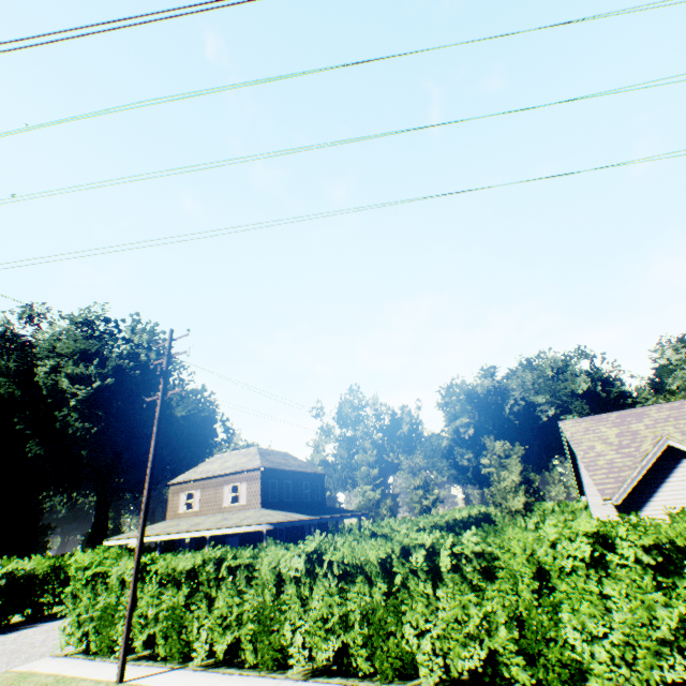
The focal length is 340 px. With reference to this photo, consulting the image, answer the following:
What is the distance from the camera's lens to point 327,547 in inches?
414

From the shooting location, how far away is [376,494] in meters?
67.0

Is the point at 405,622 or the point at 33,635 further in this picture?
the point at 33,635

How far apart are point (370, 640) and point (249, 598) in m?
4.28

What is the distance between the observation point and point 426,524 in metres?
21.4

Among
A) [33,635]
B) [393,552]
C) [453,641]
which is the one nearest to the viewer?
[453,641]

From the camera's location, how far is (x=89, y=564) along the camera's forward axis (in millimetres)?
14383

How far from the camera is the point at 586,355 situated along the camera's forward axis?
6153 centimetres

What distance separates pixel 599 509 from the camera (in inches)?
778

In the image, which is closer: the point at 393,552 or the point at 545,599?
the point at 545,599

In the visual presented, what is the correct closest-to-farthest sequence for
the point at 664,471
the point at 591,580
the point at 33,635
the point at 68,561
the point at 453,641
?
the point at 591,580 < the point at 453,641 < the point at 664,471 < the point at 33,635 < the point at 68,561

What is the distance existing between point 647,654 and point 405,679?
5.48 m

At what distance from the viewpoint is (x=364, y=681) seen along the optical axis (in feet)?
29.3

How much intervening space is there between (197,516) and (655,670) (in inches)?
1163

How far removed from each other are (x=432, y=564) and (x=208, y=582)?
328 inches

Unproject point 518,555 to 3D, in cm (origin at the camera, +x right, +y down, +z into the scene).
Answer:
(422, 513, 827)

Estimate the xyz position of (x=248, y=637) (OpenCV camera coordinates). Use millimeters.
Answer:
(-2828, 8772, 10227)

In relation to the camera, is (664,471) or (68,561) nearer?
(664,471)

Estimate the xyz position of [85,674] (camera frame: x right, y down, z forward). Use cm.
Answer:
(-836, 1075, 1112)

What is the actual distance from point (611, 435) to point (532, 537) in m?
14.6

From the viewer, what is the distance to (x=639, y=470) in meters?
14.9

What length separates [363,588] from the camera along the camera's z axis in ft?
31.3

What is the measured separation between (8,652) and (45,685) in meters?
7.39
